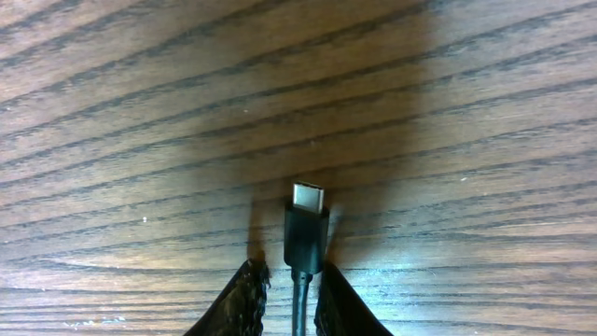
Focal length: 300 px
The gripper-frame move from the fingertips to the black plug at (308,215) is 0 inches to the right, 1 inch up and 0 inches back.
